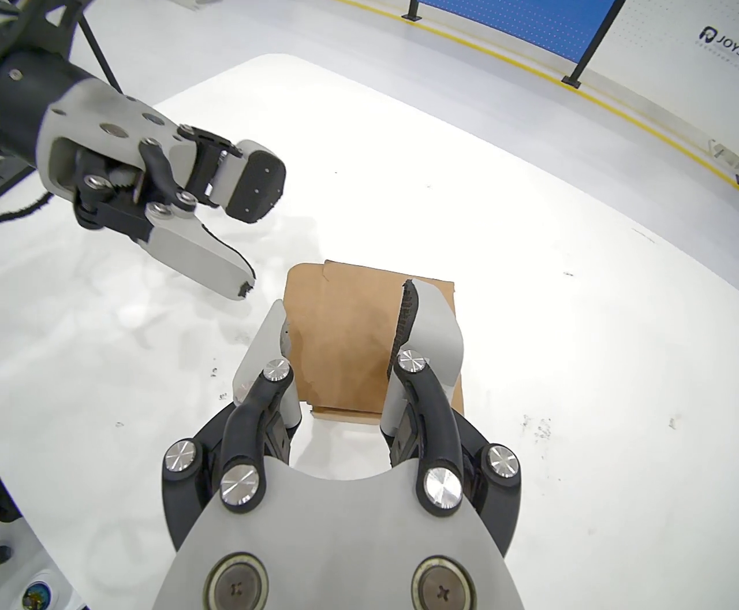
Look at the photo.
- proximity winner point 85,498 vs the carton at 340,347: the carton at 340,347
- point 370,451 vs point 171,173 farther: point 370,451
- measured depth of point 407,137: 0.362 m
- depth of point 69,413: 0.207 m
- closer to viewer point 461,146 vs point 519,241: point 519,241
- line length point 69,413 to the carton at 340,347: 0.222 m
